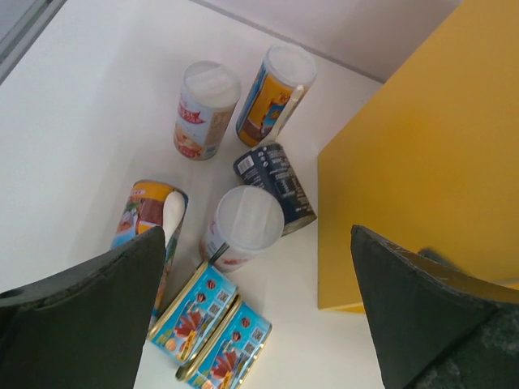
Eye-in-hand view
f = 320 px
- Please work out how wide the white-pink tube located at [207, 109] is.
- 2.4 inches
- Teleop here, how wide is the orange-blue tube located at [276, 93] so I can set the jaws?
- 2.4 inches
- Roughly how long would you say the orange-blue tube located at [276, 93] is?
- 6.0 inches
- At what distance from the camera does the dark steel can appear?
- 14.9 inches
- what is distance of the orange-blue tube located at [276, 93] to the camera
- 14.7 inches
